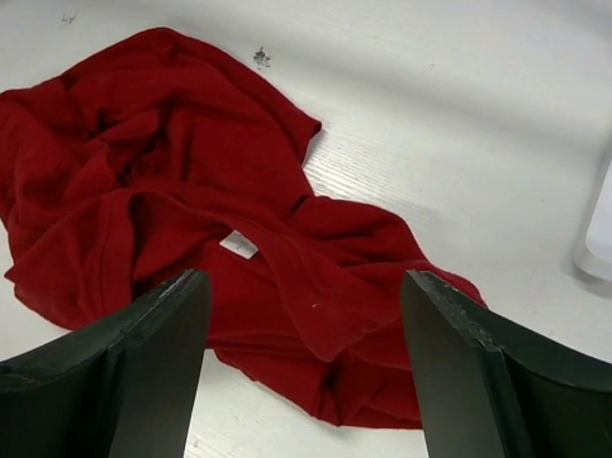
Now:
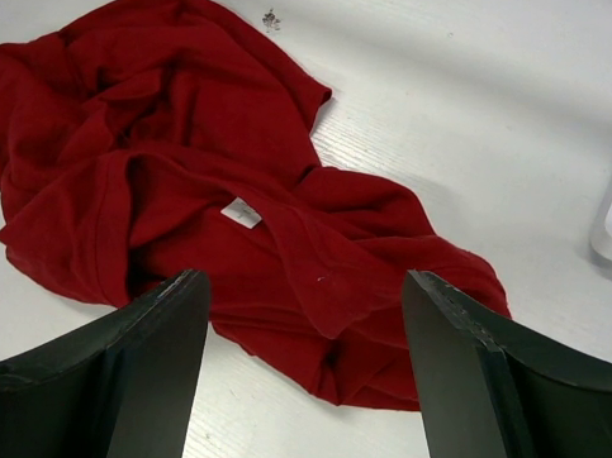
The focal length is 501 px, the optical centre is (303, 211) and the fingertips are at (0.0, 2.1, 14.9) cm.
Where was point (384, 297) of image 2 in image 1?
[376, 321]
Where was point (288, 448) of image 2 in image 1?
out of view
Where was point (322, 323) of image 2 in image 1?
[319, 347]
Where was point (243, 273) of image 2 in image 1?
[243, 302]
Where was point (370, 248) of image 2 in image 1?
[362, 274]
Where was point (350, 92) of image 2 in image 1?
[339, 124]
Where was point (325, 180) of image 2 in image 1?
[317, 209]
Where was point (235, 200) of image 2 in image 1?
[232, 232]
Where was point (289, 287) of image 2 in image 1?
[286, 314]
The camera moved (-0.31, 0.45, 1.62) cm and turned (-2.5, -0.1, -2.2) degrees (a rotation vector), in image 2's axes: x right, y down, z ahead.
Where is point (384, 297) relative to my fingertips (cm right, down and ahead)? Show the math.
In image 1: (376, 321)
Lens distortion: small
Corrected for the turn = (376, 321) rotated by (2.5, 0.1, 2.2) degrees = (372, 301)
Disparity in x = 372 - 384 = -12 px
Pixels from centre = 372 - 303 = 69 px
Depth = (focal length × move right - pixels from centre × move ahead) / disparity = (501 × (-0.31) - 69 × 1.62) / (-12) = (-155.31 - 111.78) / (-12) = -267.09 / (-12) = 22.3 cm
Right of the camera = (x - centre x) × depth / focal length = (384 - 303) × 22.3 / 501 = 3.6 cm
Down from the camera = (y - centre y) × depth / focal length = (297 - 211) × 22.3 / 501 = 3.8 cm
Offset = (right, down, depth) - fingertips = (3.6, 3.8, 22.3) - (0.0, 2.1, 14.9) = (3.6, 1.7, 7.4) cm
Would closing now pinch that exact spot? no
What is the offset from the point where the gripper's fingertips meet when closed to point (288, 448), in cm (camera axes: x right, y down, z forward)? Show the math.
In image 1: out of view, so can't triangulate
Estimated depth ≈ 32.5 cm
Right of the camera = (x - centre x) × depth / focal length = (288 - 303) × 32.5 / 501 = -1.0 cm
Down from the camera = (y - centre y) × depth / focal length = (448 - 211) × 32.5 / 501 = 15.4 cm
Offset = (right, down, depth) - fingertips = (-1.0, 15.4, 32.5) - (0.0, 2.1, 14.9) = (-1.0, 13.3, 17.6) cm
Would closing now pinch that exact spot? no
